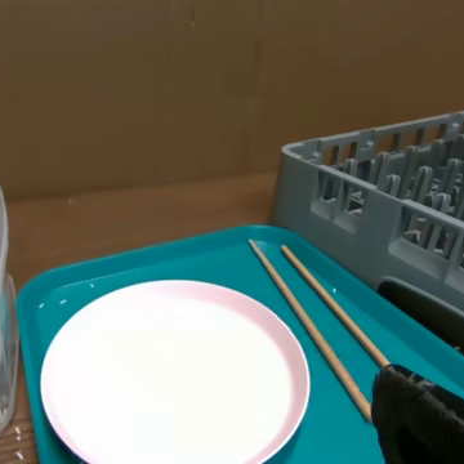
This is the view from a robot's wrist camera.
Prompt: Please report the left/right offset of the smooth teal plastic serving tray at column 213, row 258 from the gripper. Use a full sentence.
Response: The arm's lateral step to align the jaws with the smooth teal plastic serving tray is 4.0 cm to the right.

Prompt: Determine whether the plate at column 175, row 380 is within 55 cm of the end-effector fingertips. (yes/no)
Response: yes

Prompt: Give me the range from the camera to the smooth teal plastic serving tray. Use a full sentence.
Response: Looking through the camera, the smooth teal plastic serving tray is about 45.1 cm away.

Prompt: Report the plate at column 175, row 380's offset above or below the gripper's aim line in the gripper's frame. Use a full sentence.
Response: The gripper's vertical error to the plate at column 175, row 380, expressed in its own frame, is 15.7 cm down.

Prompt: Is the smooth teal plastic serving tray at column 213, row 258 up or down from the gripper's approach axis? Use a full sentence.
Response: In gripper coordinates, the vertical direction toward the smooth teal plastic serving tray at column 213, row 258 is down.

